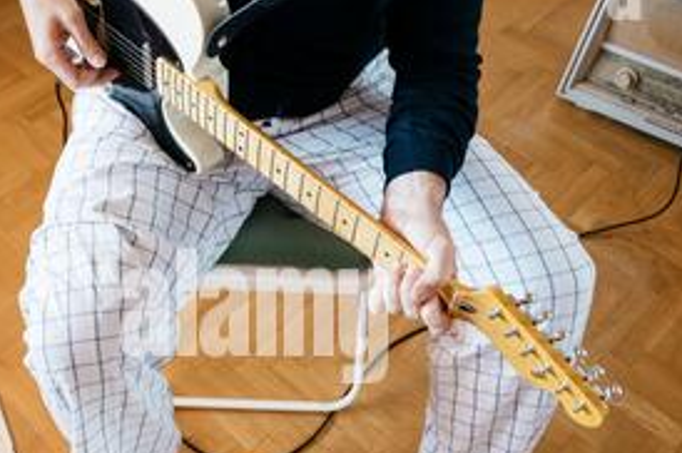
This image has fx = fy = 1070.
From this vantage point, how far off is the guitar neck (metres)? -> 1.25
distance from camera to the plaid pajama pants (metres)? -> 1.35
